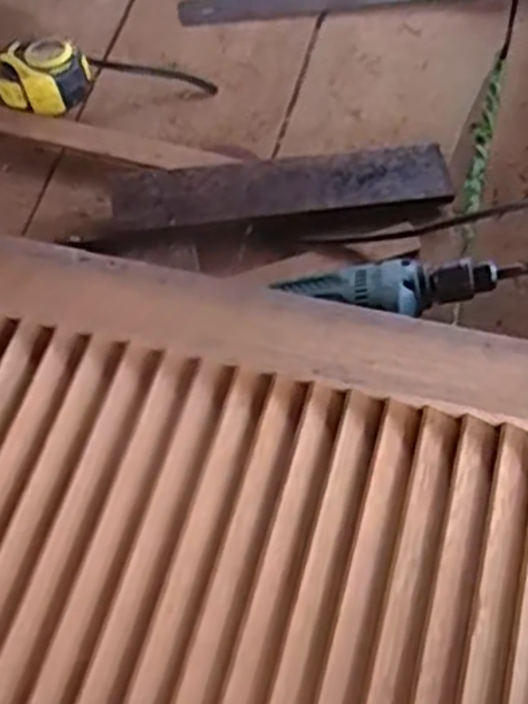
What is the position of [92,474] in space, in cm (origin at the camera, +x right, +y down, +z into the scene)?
(-10.8, 7.8, 51.5)

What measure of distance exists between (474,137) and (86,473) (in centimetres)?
53.2

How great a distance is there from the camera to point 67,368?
21.95 inches

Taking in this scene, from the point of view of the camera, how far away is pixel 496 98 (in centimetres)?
86.0

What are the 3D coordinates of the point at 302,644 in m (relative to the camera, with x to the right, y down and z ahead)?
(0.022, 0.167, 0.450)

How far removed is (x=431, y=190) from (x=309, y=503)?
1.241ft

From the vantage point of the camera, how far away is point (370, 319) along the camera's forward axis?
554 millimetres

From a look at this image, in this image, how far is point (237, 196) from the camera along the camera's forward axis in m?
0.74

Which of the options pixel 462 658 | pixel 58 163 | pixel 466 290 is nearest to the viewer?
pixel 462 658

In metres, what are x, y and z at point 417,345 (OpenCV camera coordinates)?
(0.102, -0.003, 0.546)

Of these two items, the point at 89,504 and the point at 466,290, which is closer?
the point at 89,504

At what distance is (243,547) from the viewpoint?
48.3 cm

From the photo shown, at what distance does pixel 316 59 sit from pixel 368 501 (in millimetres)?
541

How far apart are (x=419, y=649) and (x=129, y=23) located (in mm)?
715

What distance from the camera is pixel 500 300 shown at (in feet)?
2.35

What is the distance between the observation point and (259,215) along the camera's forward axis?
744 mm

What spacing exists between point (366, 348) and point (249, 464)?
0.11m

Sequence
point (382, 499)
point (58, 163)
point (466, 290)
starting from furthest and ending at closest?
point (58, 163), point (466, 290), point (382, 499)

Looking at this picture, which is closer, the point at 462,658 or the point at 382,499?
the point at 462,658

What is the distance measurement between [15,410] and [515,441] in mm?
324

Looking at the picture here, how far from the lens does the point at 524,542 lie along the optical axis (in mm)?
481

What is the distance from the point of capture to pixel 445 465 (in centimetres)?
51.3

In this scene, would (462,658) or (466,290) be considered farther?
(466,290)
